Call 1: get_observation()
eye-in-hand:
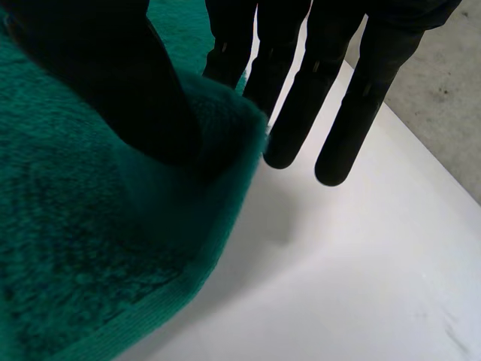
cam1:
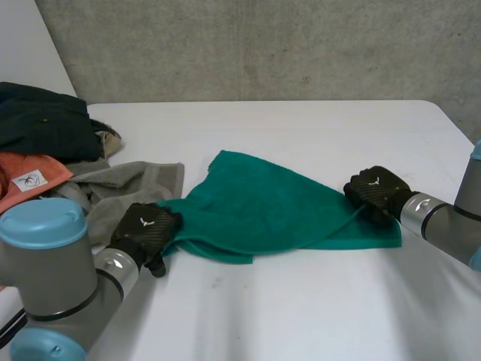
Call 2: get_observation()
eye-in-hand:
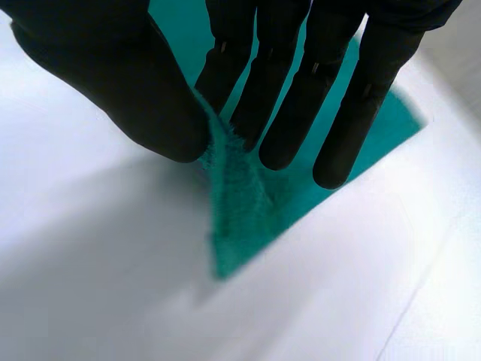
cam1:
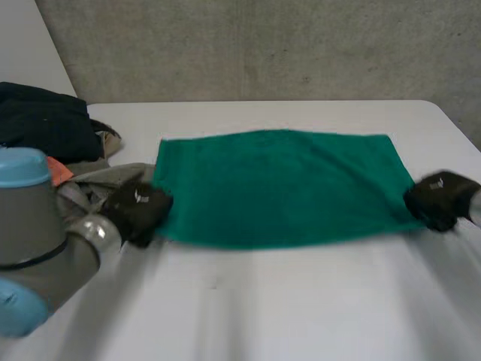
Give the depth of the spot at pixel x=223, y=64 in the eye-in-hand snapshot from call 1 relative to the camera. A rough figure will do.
~13cm
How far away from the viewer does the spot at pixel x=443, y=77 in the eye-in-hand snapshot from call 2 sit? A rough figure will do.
~51cm
